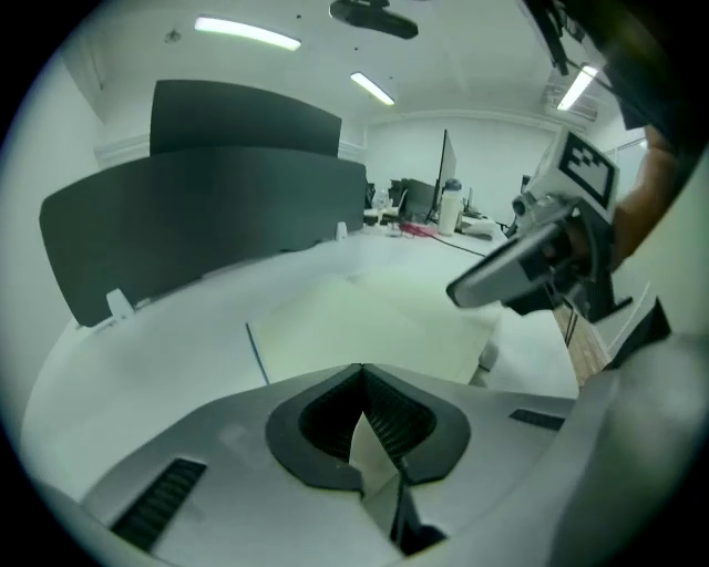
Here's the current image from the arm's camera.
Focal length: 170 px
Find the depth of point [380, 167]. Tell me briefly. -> Measured from the camera, point [380, 167] is 3.579 metres away.
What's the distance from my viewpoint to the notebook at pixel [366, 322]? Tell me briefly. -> The notebook at pixel [366, 322] appears at a camera distance of 0.193 metres.
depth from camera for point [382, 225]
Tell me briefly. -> In this image, the depth of point [382, 225] is roughly 0.657 metres.
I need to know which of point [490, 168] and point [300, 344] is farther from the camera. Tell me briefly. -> Depth comparison of point [490, 168] and point [300, 344]: the farther is point [490, 168].
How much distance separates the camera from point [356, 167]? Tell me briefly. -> From where the picture was taken, point [356, 167] is about 0.476 metres away.
